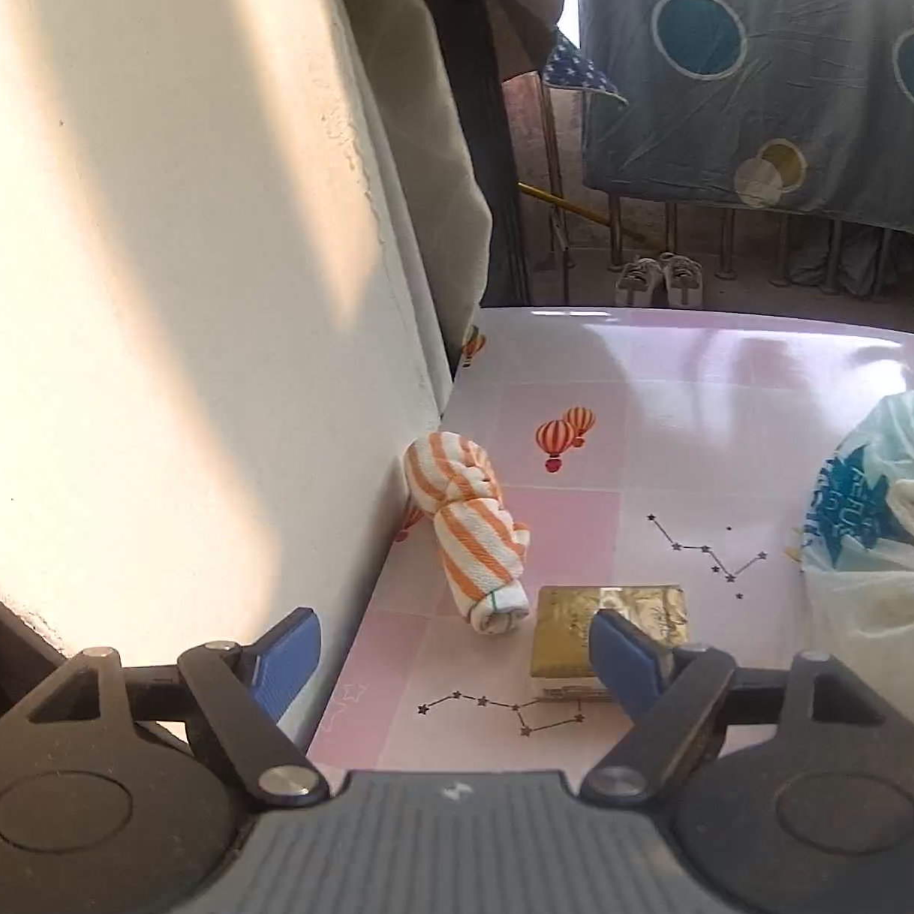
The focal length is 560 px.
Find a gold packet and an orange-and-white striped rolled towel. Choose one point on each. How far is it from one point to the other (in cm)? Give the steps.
Gold packet: pixel (565, 635), depth: about 25.2 cm
Orange-and-white striped rolled towel: pixel (470, 531), depth: about 29.3 cm
Gap across the image: about 6.3 cm
Depth gap = 29.3 - 25.2 = 4.1 cm
Total distance = sqrt(gap across the image^2 + depth gap^2) = sqrt(6.3^2 + 4.1^2) = 7.5 cm
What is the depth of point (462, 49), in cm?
51.5
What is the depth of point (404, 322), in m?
0.363
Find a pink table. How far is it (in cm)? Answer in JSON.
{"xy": [713, 396], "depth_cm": 37.7}
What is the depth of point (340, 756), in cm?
24.9
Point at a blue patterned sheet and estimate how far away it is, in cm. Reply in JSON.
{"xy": [825, 88], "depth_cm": 78.2}
